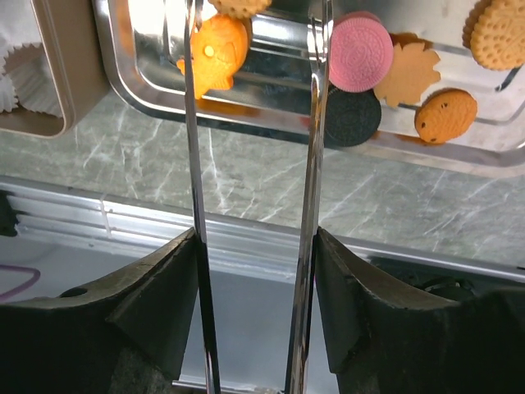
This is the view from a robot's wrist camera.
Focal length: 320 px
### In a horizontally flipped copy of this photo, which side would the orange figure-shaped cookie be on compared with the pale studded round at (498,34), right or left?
right

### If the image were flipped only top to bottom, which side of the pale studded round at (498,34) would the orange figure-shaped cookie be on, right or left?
left

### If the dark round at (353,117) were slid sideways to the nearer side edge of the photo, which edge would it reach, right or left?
right

